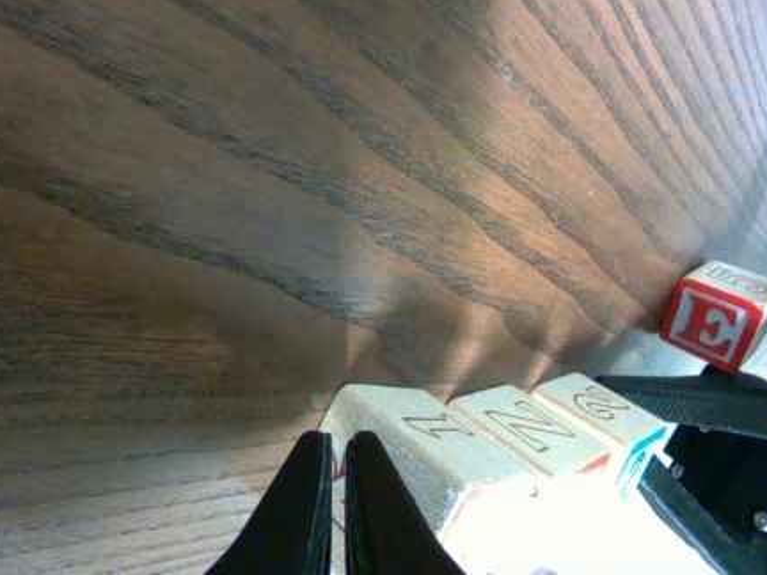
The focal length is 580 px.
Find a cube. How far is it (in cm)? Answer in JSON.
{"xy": [727, 300], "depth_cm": 21.4}
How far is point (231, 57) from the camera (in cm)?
7.1
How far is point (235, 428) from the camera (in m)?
0.098
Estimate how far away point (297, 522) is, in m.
0.064
